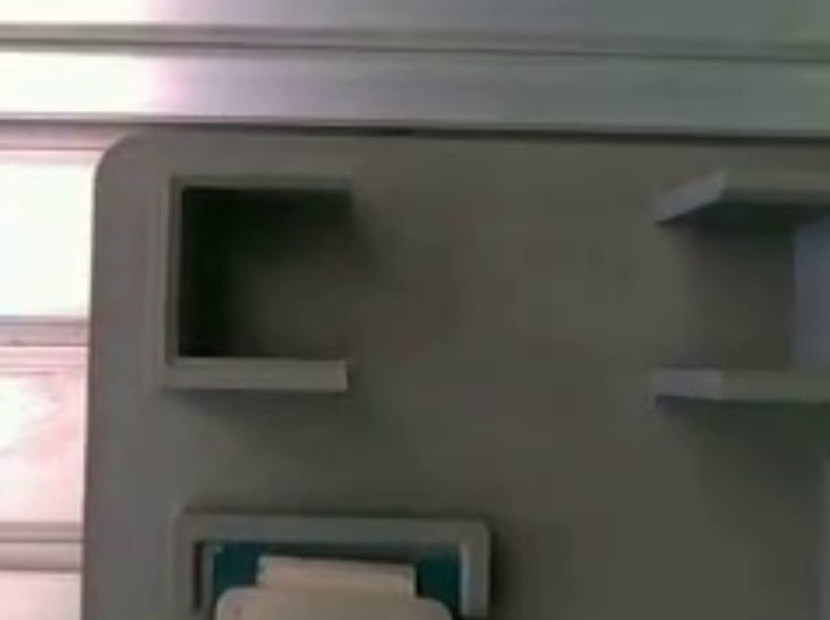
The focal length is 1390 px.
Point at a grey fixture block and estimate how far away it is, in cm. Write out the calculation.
Position in the image: (828, 239)
Endpoints: (784, 176), (784, 401)
Size in the image = 401 - 176 = 225 px
Physical size ≈ 3.7 cm
Depth = focal length * physical size / size in the image = 1390 * 3.7 / 225 = 22.9 cm
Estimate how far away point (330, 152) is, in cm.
26.9
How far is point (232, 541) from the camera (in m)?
0.25
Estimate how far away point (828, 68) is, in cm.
27.5
